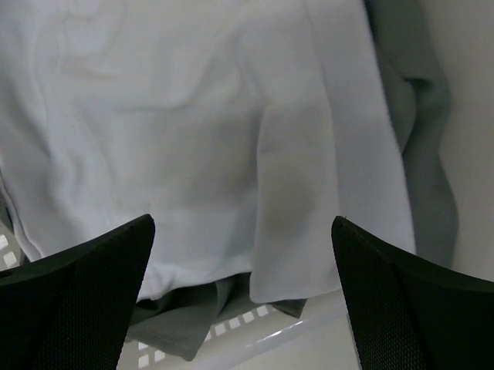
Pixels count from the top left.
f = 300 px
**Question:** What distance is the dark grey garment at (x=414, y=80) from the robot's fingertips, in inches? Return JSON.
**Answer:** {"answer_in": 5}

